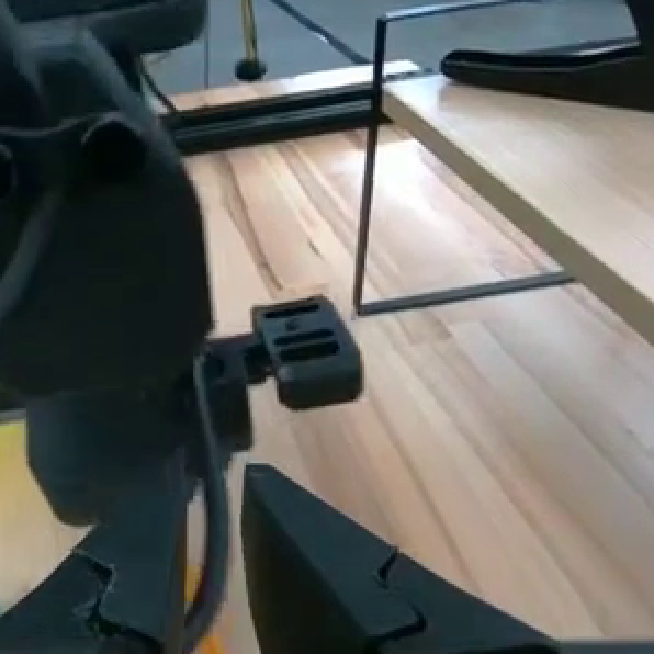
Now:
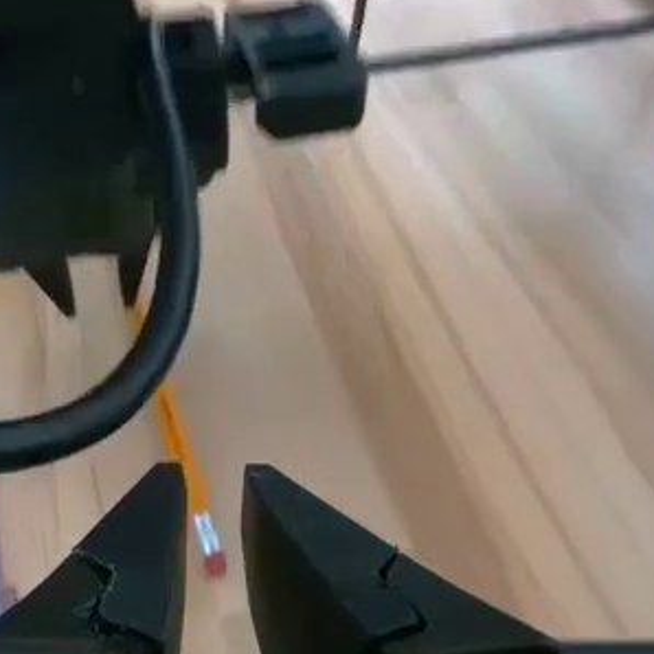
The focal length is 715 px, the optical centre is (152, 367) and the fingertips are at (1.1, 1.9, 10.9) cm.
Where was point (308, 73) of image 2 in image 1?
[316, 362]
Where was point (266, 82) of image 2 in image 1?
[283, 369]
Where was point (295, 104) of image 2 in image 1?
[306, 385]
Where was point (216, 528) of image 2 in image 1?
out of view
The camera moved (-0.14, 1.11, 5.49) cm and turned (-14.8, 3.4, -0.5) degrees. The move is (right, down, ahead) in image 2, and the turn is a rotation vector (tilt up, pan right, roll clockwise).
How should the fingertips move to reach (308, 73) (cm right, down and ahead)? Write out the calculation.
Same point in image 1: (316, 362)
Lens distortion: small
Corrected for the turn = (316, 362) rotated by (14.8, -3.4, 0.5) degrees = (278, 175)
Shift in y = 175 − 73 = 102 px
Pixels from centre = 175 − 367 = -192 px
Depth = (focal length × move down − pixels from centre × move ahead) ÷ shift = (715 × 1.11 − (-192) × 5.49) ÷ 102 = (793.65 − (-1054.08)) ÷ 102 = 1847.73 ÷ 102 = 18.1 cm
Right of the camera = (x − centre x) × depth ÷ focal length = (308 − 152) × 18.1 ÷ 715 = 3.9 cm
Down from the camera = (y − centre y) × depth ÷ focal length = (73 − 367) × 18.1 ÷ 715 = -7.4 cm
From the fingertips = (right, down, depth) − fingertips = (3.9, -7.4, 18.1) − (1.1, 1.9, 10.9) = (2.8, -9.3, 7.2) cm
Is that point where the fingertips would close? no
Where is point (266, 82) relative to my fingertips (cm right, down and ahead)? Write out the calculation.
Same point in image 1: (283, 369)
Lens distortion: small
Corrected for the turn = (283, 369) rotated by (14.8, -3.4, 0.5) degrees = (244, 182)
Shift in y = 182 − 82 = 100 px
Pixels from centre = 182 − 367 = -185 px
Depth = (focal length × move down − pixels from centre × move ahead) ÷ shift = (715 × 1.11 − (-185) × 5.49) ÷ 100 = (793.65 − (-1015.65)) ÷ 100 = 1809.3 ÷ 100 = 18.1 cm
Right of the camera = (x − centre x) × depth ÷ focal length = (266 − 152) × 18.1 ÷ 715 = 2.9 cm
Down from the camera = (y − centre y) × depth ÷ focal length = (82 − 367) × 18.1 ÷ 715 = -7.2 cm
From the fingertips = (right, down, depth) − fingertips = (2.9, -7.2, 18.1) − (1.1, 1.9, 10.9) = (1.8, -9.1, 7.2) cm
Is that point where the fingertips would close? no
